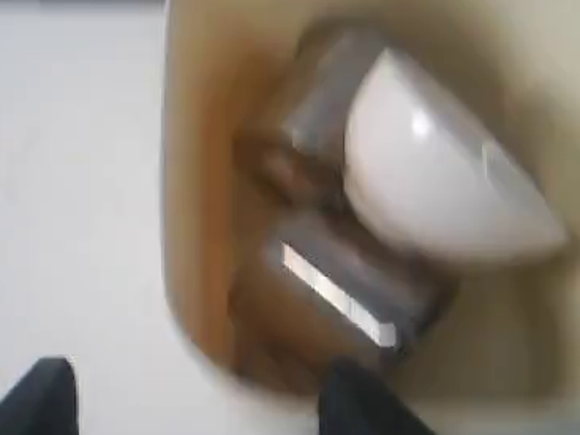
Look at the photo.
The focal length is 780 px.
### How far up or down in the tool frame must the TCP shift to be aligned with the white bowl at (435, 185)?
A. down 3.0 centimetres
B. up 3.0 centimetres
A

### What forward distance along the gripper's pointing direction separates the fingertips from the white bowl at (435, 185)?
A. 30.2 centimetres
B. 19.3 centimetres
B

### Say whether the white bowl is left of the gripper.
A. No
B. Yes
A

